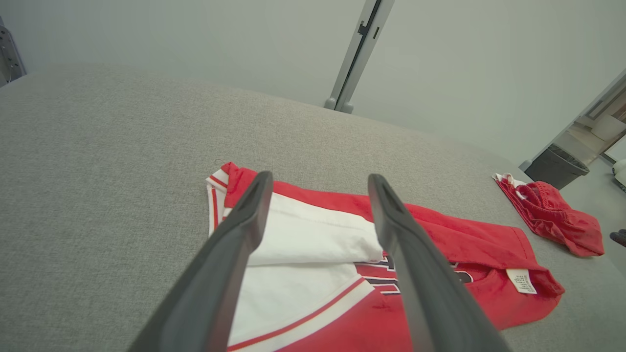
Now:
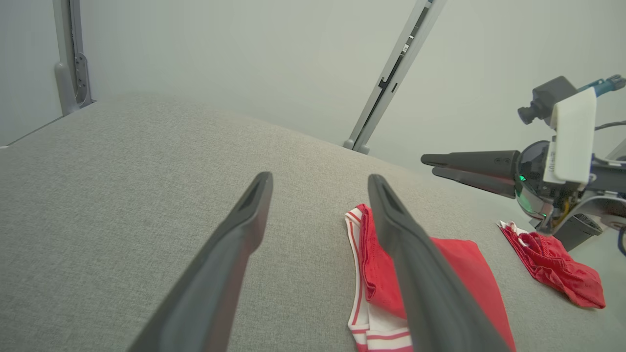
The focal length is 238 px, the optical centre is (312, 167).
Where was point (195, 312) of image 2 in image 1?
on the gripper
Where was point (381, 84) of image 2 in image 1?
[361, 29]
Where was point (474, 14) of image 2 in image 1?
out of view
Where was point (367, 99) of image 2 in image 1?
[346, 49]
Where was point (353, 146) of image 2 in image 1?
[335, 106]
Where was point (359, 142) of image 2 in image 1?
[342, 100]
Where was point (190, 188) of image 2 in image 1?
[124, 181]
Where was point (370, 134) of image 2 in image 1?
[353, 89]
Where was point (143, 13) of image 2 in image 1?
out of view
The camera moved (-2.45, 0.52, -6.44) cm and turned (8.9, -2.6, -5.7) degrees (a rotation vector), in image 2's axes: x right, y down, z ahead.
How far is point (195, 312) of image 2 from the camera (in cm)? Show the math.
Same point in image 1: it moves with the camera, so can't triangulate
Depth by eye ≈ 5.4 cm
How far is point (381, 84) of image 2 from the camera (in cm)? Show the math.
Same point in image 1: (361, 29)
Lens distortion: small
With the camera's turn undone = (361, 29) rotated by (-8.9, 2.6, 5.7) degrees = (379, 79)
Parallax in y = 79 - 84 = -5 px, too small to triangulate
Depth by eye ≈ 86.0 cm
